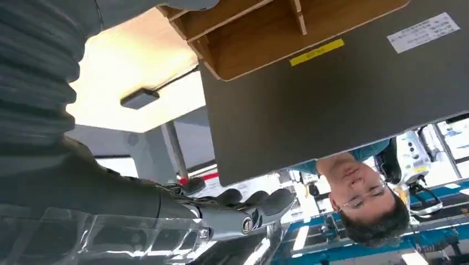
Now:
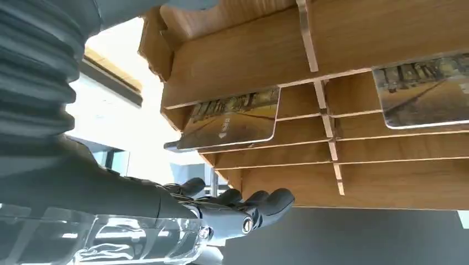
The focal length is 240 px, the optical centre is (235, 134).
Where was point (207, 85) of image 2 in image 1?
out of view
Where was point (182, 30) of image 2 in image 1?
out of view
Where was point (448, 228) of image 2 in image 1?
[389, 58]
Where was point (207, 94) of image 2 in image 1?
out of view
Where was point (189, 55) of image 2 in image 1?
out of view
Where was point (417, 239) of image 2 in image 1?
[370, 76]
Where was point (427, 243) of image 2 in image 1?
[377, 75]
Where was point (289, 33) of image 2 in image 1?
out of view
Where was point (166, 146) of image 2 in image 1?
[123, 102]
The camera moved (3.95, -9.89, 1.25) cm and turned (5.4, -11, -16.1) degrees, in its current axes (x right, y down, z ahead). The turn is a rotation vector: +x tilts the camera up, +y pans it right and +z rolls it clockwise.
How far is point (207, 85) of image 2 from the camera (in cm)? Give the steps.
In image 1: out of view, so can't triangulate
Estimated depth: about 15.2 cm
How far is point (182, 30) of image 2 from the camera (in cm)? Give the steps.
In image 1: out of view, so can't triangulate
Estimated depth: about 17.0 cm
